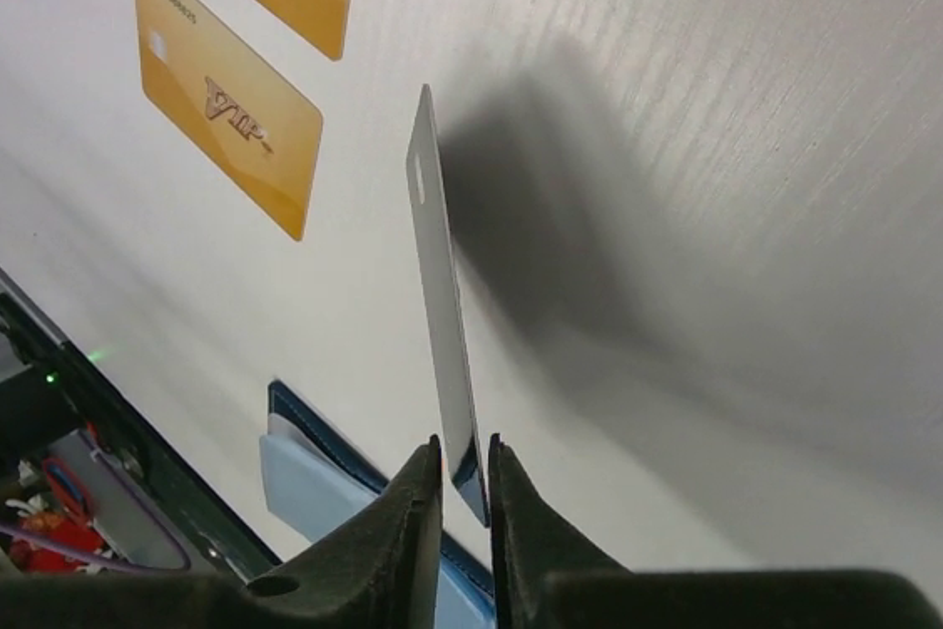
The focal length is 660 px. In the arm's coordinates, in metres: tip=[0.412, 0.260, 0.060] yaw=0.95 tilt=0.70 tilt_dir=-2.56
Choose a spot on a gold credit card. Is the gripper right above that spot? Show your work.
Gold credit card: pixel (208, 81)
Going straight down, the gripper lands at: (565, 367)
Error right in the picture: about -0.137 m
Error up in the picture: about 0.056 m
Picture right, in the arm's axes = (cos(yaw), sin(yaw)) = (cos(0.95), sin(0.95)) = (0.582, 0.813)
Picture up, in the arm's axes = (-sin(yaw), cos(yaw)) = (-0.813, 0.582)
Move = error right * picture right + error up * picture up = -0.137 * (0.582, 0.813) + 0.056 * (-0.813, 0.582) = (-0.125, -0.079) m
New position = tip + move = (0.412, 0.260) + (-0.125, -0.079) = (0.287, 0.181) m
Length of the move = sqrt((-0.125)^2 + (-0.079)^2) = 0.148 m
Lined up (within 0.02 m)? 0.148 >= 0.02, so no
